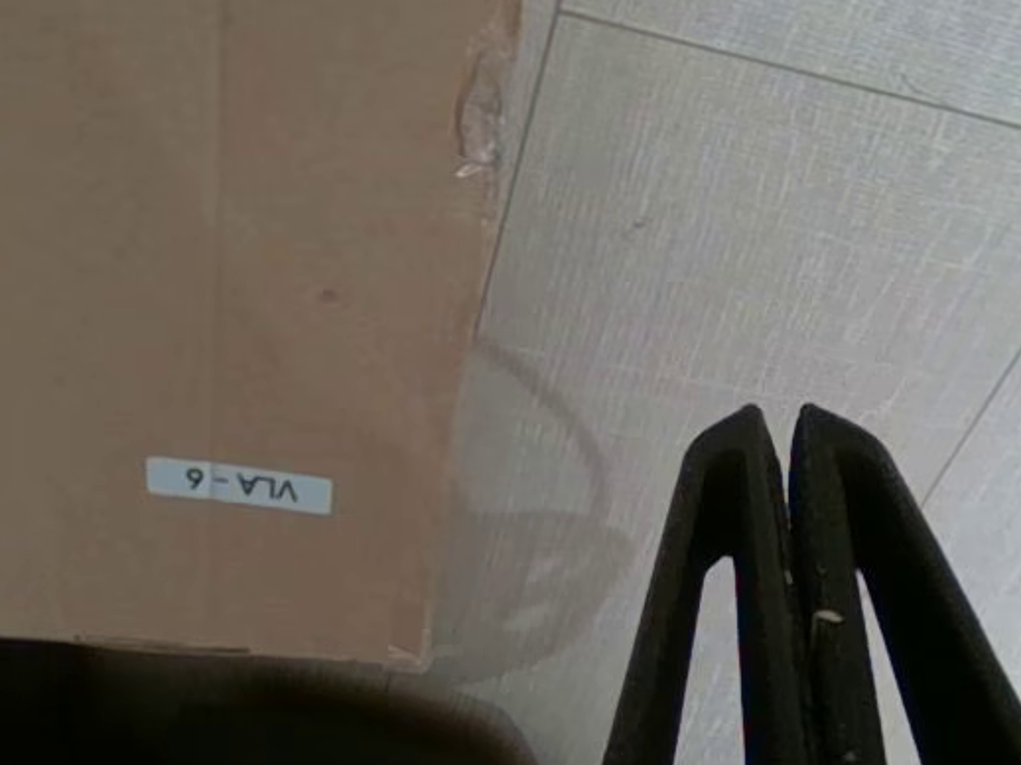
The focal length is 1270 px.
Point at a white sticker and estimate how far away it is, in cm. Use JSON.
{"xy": [272, 489], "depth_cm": 28.6}
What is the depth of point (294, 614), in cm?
31.0
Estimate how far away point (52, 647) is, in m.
0.515
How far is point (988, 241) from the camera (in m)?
0.447
